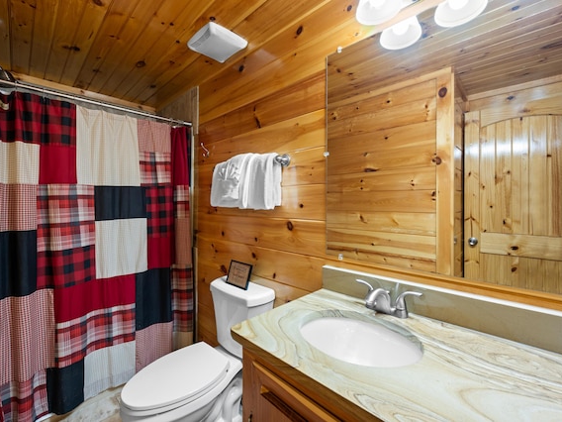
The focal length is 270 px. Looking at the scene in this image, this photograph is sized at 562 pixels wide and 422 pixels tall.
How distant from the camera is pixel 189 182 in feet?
6.70

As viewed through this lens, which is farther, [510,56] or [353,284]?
[353,284]

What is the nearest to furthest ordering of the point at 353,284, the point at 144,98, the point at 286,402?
the point at 286,402 < the point at 353,284 < the point at 144,98

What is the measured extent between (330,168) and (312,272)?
489mm

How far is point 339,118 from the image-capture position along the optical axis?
1147 mm

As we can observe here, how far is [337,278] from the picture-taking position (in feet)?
3.69

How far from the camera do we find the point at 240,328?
81cm

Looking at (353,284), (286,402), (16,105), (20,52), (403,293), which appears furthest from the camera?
(20,52)

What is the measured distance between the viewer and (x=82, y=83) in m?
2.06

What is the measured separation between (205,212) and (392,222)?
4.45 ft

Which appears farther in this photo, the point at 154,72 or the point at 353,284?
the point at 154,72

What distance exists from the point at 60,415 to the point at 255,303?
1.36m

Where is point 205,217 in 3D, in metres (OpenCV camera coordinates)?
(-0.55, 0.05, 1.95)

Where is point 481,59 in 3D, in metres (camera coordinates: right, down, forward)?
(0.61, -0.46, 0.82)

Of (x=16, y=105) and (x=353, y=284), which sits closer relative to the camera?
(x=353, y=284)

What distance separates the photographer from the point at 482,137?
2.61 feet

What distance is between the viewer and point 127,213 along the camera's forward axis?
1731 mm

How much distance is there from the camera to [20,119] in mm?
1382

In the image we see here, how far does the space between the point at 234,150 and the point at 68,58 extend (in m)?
1.25

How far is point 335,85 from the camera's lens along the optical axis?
1.16 meters

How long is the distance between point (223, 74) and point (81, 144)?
963 millimetres

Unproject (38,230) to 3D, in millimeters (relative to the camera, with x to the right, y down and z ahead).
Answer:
(-1315, 104, 1440)

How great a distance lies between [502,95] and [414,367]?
0.78m
